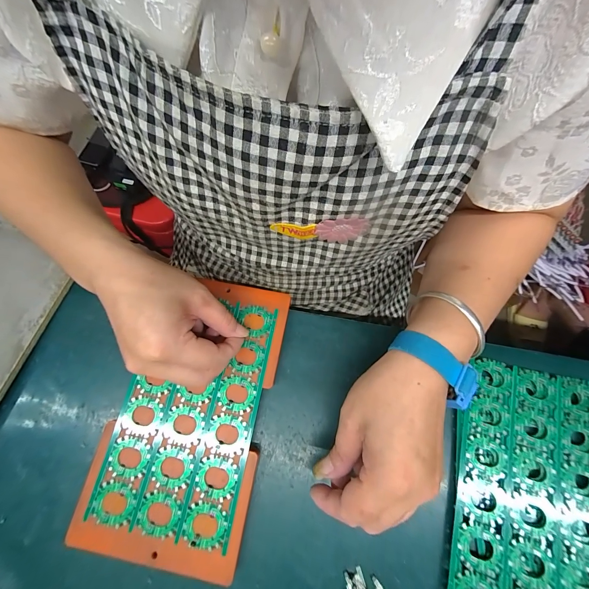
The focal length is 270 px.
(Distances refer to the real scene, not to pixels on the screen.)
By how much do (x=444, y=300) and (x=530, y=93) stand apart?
0.428ft

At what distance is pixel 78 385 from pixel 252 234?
0.761 feet

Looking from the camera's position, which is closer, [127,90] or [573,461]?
[127,90]

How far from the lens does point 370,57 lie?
0.11 meters

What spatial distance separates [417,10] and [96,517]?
374 millimetres

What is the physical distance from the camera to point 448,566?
0.725 ft

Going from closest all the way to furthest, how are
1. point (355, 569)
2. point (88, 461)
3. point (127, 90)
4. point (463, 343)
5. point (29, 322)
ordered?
point (127, 90), point (463, 343), point (355, 569), point (88, 461), point (29, 322)

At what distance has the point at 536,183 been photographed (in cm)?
20.2

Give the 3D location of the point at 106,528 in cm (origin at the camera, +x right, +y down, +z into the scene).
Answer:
(-15.3, 19.0, 21.7)

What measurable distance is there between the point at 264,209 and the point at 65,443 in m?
0.28

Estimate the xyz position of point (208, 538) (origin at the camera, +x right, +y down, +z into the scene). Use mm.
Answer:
(-69, 196, 215)

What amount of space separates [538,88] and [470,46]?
4.6 cm

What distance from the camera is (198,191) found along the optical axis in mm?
191

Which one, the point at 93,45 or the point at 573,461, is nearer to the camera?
the point at 93,45

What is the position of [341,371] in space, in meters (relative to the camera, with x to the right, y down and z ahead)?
(0.047, 0.077, 0.268)

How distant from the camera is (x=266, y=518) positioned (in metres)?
0.23

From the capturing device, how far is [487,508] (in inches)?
8.97

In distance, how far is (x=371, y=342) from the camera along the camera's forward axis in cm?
27.8

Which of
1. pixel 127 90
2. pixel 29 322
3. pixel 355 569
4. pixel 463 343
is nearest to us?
pixel 127 90

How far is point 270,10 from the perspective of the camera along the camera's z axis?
5.00 inches

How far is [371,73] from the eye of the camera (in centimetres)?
11.0

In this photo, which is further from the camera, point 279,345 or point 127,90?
point 279,345

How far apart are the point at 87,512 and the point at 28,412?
11.3 cm
